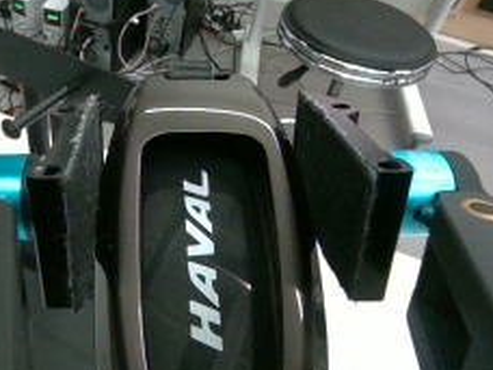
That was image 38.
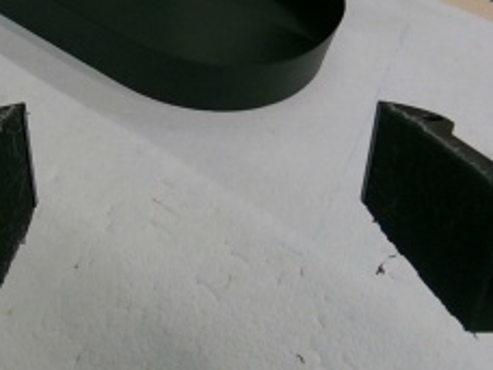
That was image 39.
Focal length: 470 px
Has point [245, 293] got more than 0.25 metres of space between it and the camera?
No
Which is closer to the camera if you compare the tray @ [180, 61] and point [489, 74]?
The tray @ [180, 61]
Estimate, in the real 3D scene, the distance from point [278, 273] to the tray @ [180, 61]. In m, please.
0.102 metres
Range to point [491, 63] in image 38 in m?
2.213 metres
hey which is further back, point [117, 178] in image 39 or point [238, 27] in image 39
Point [238, 27] in image 39
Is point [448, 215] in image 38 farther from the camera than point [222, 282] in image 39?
No
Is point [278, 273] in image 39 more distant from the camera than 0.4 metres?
No
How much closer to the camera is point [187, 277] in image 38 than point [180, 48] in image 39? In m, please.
0.162 metres
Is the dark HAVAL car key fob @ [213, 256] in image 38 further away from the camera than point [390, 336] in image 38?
No
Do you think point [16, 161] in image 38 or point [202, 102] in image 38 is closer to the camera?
Point [16, 161] in image 38
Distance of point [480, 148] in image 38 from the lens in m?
1.725 metres
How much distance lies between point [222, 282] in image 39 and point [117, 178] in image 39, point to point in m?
0.062 metres
